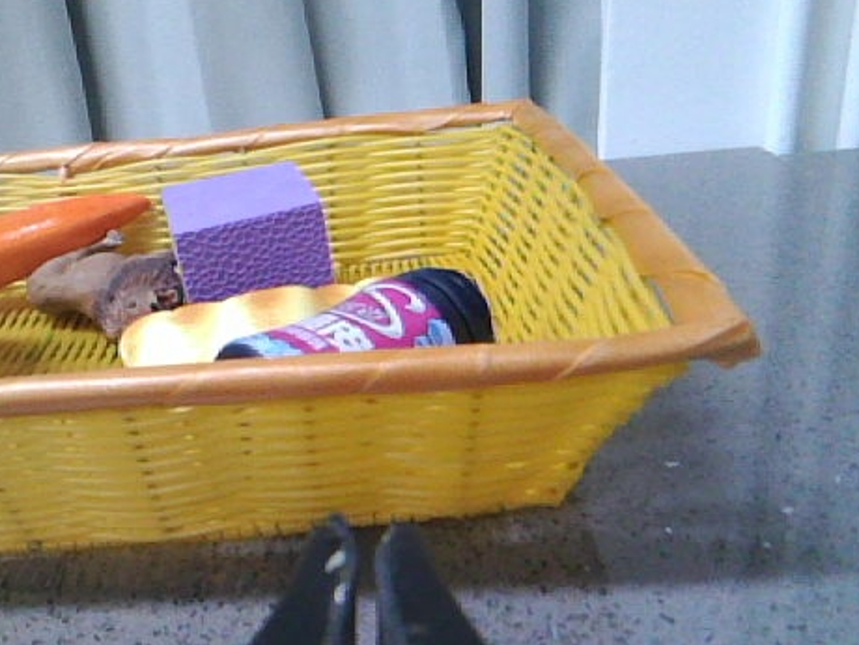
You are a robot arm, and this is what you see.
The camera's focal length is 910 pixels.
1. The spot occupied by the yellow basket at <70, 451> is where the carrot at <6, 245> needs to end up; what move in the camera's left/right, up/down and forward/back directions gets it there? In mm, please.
right by 92, down by 71, back by 203
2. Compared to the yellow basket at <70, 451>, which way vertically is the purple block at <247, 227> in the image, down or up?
up
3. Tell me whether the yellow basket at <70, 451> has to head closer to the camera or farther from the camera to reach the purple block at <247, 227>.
farther
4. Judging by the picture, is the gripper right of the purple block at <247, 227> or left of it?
right
